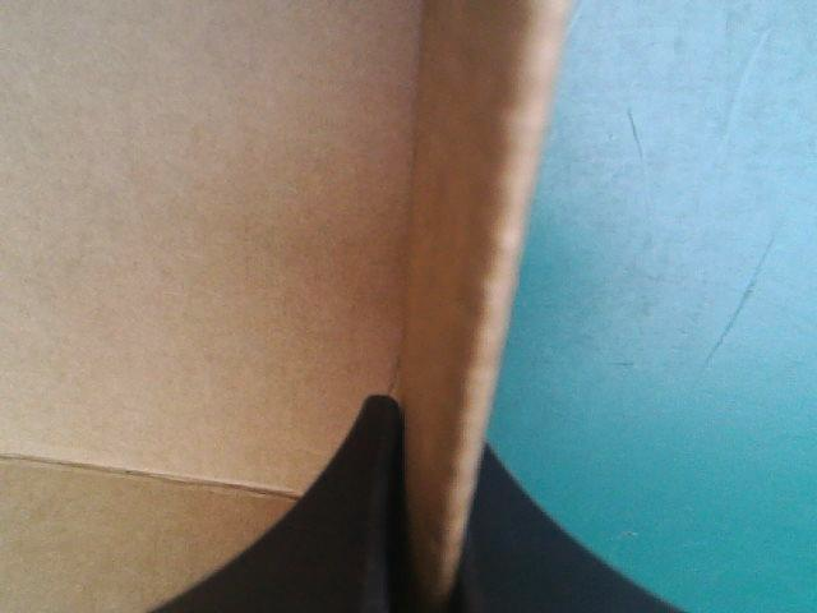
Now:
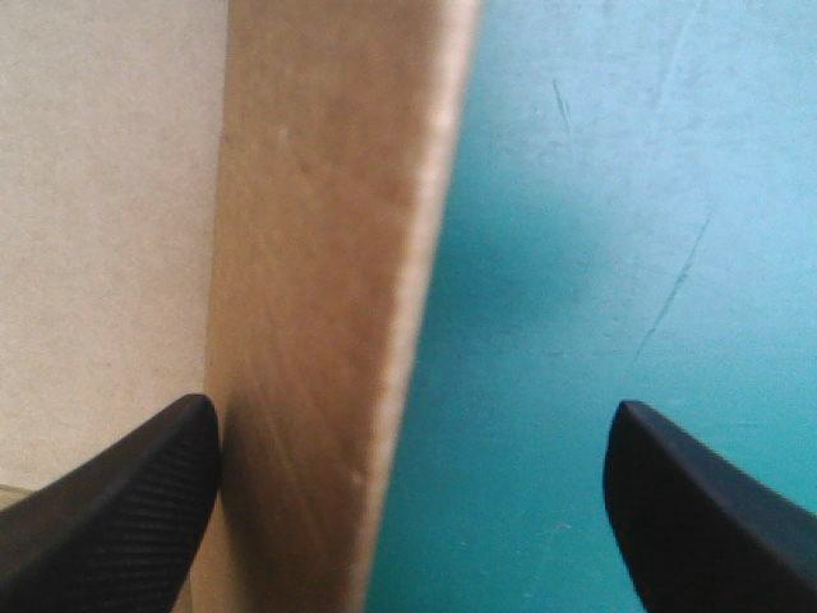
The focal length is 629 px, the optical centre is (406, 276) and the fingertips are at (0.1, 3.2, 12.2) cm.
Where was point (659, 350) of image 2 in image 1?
[725, 362]
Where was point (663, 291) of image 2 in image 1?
[729, 306]
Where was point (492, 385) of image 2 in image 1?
[563, 392]
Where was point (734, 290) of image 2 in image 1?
[796, 306]
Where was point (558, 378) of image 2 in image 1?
[628, 388]
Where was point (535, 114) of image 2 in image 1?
[610, 139]
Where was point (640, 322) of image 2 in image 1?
[707, 335]
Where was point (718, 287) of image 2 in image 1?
[781, 304]
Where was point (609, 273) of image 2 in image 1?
[679, 288]
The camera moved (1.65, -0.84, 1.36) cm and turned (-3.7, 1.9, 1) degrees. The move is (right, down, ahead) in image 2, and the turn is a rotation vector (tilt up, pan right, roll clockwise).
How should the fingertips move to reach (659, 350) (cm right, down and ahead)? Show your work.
Same point in image 1: (725, 362)
Lens distortion: small
Without the rotation = (725, 362) rotated by (3.7, -1.9, -1) degrees = (698, 315)
Parallax in x = 698 - 659 = 39 px
Pixels from centre = 698 - 406 = 292 px
Depth = (focal length * move right - pixels from centre * move ahead) / parallax = (629 * 1.65 - 292 * 1.36) / 39 = (1037.85 - 397.12) / 39 = 640.73 / 39 = 16.4 cm
Right of the camera = (x - centre x) * depth / focal length = (659 - 406) * 16.4 / 629 = 6.6 cm
Down from the camera = (y - centre y) * depth / focal length = (350 - 276) * 16.4 / 629 = 1.9 cm
Offset = (right, down, depth) - fingertips = (6.6, 1.9, 16.4) - (0.1, 3.2, 12.2) = (6.5, -1.3, 4.2) cm
Between the fingers? no
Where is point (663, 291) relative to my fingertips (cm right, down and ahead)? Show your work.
Same point in image 1: (729, 306)
Lens distortion: small
Without the rotation = (729, 306) rotated by (3.7, -1.9, -1) degrees = (703, 260)
Parallax in x = 703 - 663 = 40 px
Pixels from centre = 703 - 406 = 297 px
Depth = (focal length * move right - pixels from centre * move ahead) / parallax = (629 * 1.65 - 297 * 1.36) / 40 = (1037.85 - 403.92) / 40 = 633.93 / 40 = 15.8 cm
Right of the camera = (x - centre x) * depth / focal length = (663 - 406) * 15.8 / 629 = 6.5 cm
Down from the camera = (y - centre y) * depth / focal length = (291 - 276) * 15.8 / 629 = 0.4 cm
Offset = (right, down, depth) - fingertips = (6.5, 0.4, 15.8) - (0.1, 3.2, 12.2) = (6.4, -2.8, 3.6) cm
Between the fingers? no
